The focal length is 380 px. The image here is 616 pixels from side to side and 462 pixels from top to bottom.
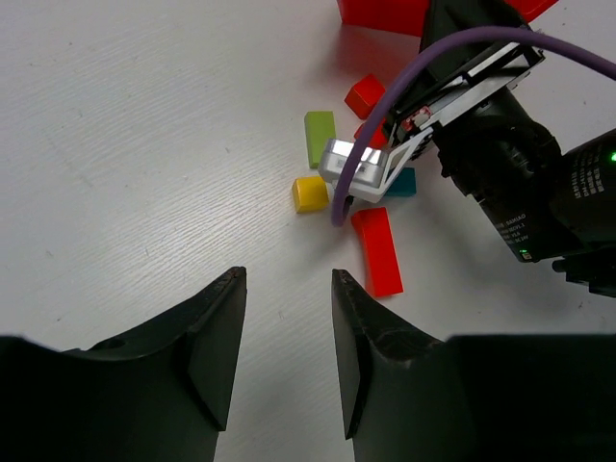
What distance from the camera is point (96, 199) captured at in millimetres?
309

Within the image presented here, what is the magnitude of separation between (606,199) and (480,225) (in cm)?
18.8

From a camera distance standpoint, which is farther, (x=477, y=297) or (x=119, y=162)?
(x=477, y=297)

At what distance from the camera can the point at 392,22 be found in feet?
1.17

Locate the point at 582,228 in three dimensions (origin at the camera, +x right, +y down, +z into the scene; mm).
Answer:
(156, -3, 206)

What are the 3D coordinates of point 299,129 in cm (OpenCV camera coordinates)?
(-0.1, -9.8, 35.2)

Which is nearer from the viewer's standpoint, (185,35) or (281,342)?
(281,342)

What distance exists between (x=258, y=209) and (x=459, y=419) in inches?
12.00

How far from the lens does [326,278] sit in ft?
1.09

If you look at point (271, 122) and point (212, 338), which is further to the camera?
point (271, 122)

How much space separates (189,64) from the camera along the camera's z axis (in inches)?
13.52

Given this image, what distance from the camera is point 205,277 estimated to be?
314 millimetres

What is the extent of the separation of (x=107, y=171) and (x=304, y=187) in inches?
6.52

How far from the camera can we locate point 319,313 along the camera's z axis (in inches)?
12.83

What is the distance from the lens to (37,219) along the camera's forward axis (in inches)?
11.72

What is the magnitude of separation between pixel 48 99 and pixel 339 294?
1.070ft

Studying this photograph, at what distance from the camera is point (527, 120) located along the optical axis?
0.775ft

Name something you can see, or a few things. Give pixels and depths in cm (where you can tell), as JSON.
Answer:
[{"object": "red cube", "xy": [365, 94], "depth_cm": 34.3}, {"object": "green block", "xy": [320, 138]}, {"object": "teal bar", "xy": [401, 182]}, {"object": "orange bar", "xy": [377, 250], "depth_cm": 32.0}, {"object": "yellow cube", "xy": [310, 192], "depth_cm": 31.8}]
